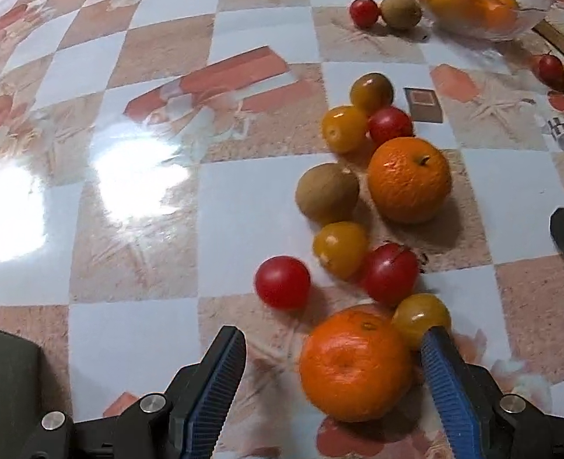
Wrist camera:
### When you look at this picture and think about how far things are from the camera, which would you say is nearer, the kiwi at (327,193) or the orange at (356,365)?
The orange.

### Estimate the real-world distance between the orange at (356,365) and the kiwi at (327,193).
6.5 centimetres.

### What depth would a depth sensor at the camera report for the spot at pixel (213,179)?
16.4 centimetres.

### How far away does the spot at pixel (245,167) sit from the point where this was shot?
16.6 centimetres.

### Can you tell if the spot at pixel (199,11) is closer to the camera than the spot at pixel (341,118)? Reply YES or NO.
NO.

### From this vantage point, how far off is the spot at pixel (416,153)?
13.2 centimetres.

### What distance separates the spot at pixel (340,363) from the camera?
10.6 centimetres.

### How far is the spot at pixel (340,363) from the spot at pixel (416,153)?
8.4 centimetres.

